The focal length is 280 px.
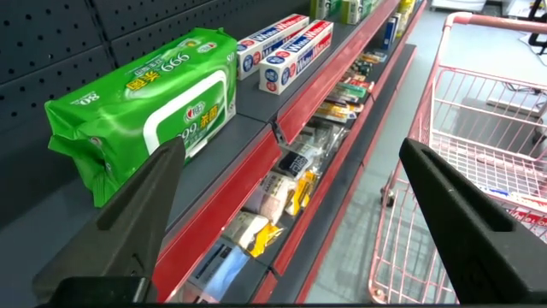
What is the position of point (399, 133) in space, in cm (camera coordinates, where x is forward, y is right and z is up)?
(178.2, 79.2, 15.4)

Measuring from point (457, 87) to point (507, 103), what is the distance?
0.347 metres

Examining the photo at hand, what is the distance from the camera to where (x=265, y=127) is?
0.362 metres

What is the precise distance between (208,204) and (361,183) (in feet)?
4.350

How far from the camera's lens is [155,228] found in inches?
3.80

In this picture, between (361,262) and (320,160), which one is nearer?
(320,160)

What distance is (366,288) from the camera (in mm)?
1125

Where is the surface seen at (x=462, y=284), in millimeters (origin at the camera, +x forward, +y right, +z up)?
(87, 58, -39)

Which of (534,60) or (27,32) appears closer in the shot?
(27,32)

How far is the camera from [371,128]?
1578mm

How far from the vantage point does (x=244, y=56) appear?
0.434 metres

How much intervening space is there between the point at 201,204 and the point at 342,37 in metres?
0.479

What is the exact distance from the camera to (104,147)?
0.724 feet

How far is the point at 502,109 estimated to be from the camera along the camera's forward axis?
2.022m

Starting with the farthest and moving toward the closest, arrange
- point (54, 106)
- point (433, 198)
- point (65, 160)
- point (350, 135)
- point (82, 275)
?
point (350, 135) > point (65, 160) > point (54, 106) > point (433, 198) > point (82, 275)

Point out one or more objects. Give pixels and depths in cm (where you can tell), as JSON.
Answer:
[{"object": "cart", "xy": [479, 162]}, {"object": "green wipes pack", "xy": [146, 102], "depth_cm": 23.5}]

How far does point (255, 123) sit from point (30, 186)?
0.265m

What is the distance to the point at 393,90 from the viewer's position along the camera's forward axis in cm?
181.2
